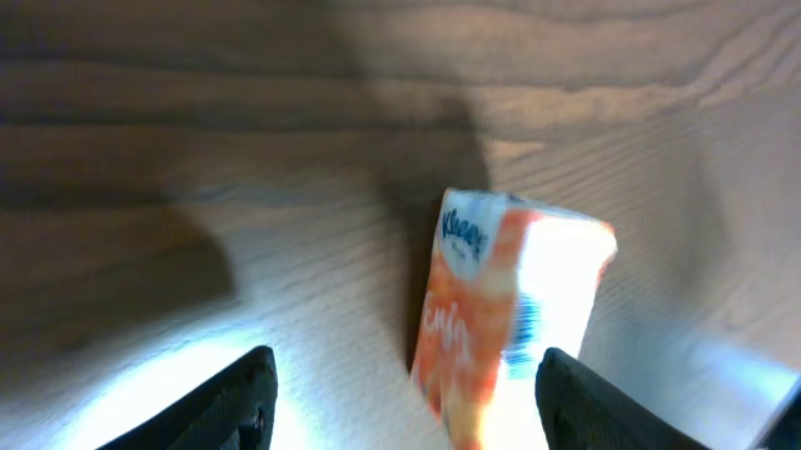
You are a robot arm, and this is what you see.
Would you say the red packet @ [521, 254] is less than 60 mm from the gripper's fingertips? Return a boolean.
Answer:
true
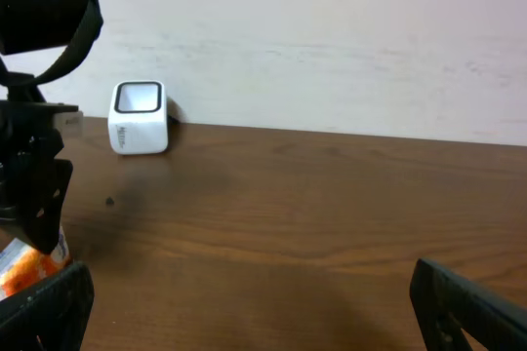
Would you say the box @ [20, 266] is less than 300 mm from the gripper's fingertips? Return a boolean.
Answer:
true
